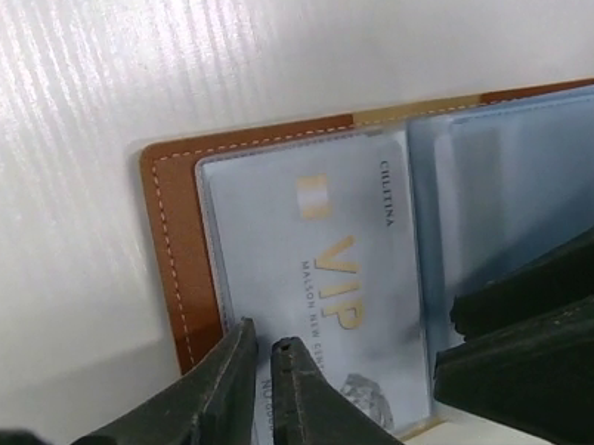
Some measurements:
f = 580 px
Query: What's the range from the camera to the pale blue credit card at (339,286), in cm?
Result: Maybe 15.9cm.
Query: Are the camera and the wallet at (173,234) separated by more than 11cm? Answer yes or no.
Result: Yes.
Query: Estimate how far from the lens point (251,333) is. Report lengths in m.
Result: It's 0.148m away.
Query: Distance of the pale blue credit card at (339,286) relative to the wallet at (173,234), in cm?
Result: Somewhere around 4.7cm.
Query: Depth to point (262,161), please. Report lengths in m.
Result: It's 0.149m away.
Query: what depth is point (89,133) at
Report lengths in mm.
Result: Approximately 138mm.
